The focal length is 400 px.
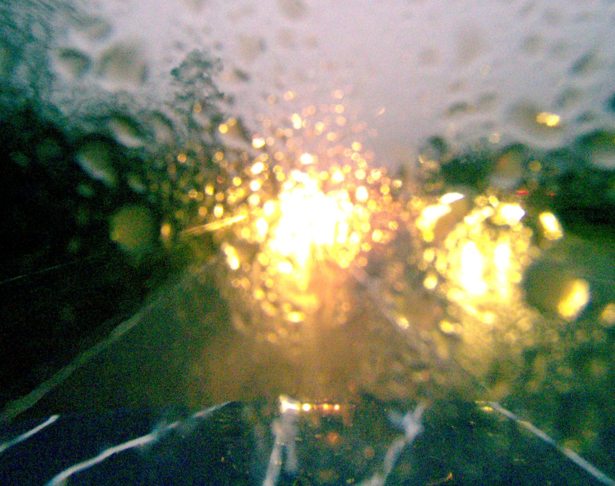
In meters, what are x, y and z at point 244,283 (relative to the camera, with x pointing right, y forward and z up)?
(-1.31, 7.97, -0.79)

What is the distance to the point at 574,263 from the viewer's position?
9368mm

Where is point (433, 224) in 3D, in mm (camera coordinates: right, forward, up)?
(5317, 17374, 821)

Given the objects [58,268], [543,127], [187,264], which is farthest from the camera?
[58,268]

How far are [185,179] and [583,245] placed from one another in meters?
28.8

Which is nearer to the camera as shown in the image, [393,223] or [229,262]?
[229,262]

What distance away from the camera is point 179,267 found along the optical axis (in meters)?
9.81

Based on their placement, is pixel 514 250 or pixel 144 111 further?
pixel 144 111

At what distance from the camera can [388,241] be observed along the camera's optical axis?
1443 centimetres

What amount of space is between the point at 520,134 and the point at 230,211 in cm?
5055

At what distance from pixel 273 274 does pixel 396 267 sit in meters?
2.93

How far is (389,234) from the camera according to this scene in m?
16.9

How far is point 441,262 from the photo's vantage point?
32.9ft

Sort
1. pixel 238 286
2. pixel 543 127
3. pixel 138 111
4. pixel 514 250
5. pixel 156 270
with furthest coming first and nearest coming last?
pixel 138 111 > pixel 514 250 > pixel 156 270 > pixel 238 286 > pixel 543 127

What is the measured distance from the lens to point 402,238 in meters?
15.3

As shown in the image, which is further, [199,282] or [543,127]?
[199,282]

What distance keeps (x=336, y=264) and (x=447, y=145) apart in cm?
711

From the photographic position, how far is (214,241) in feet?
52.4

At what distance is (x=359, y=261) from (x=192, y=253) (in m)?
5.31

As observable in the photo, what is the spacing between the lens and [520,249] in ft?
38.6

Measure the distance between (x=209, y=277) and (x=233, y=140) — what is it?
58.0 m

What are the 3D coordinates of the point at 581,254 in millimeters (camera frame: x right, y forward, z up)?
(7183, 10919, -265)

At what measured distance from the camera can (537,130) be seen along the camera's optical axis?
2368mm
